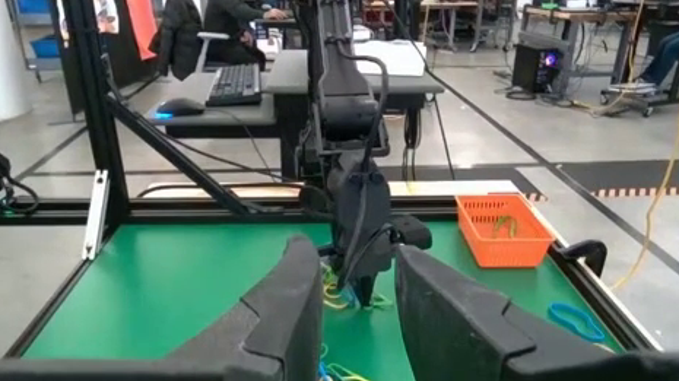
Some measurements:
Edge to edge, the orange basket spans 12.7 cm.
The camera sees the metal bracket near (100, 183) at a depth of 78.2 cm.
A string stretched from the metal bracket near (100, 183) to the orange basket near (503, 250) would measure 64.3 cm.
